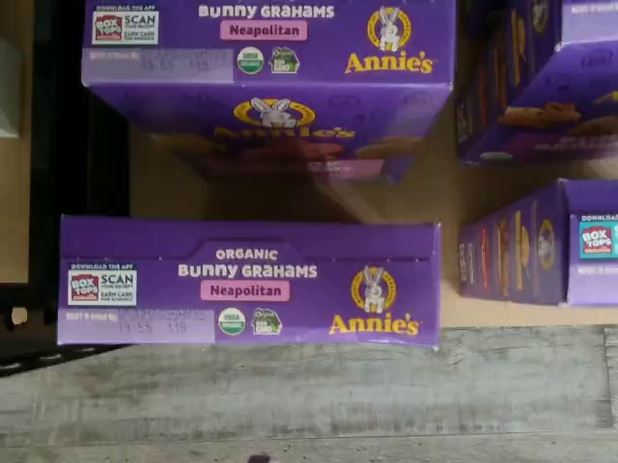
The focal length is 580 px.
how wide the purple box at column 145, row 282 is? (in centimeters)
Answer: 4cm.
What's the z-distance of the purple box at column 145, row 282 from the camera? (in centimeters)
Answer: 21cm.
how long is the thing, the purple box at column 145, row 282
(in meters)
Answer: 0.13m.
